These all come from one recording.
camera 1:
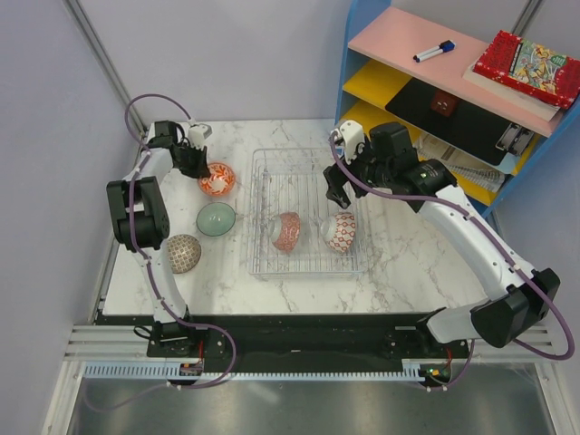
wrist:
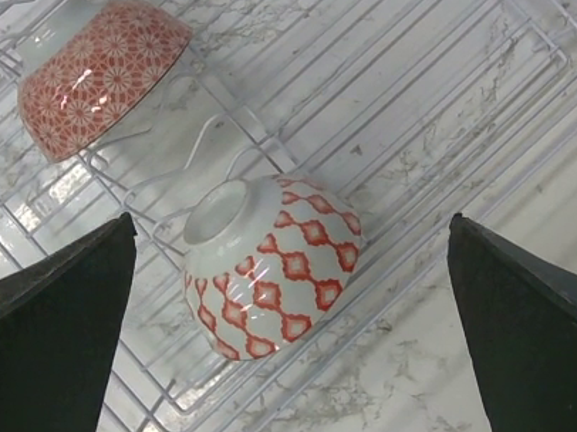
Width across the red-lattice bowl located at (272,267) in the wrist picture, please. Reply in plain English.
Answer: Around 10.4 centimetres across.
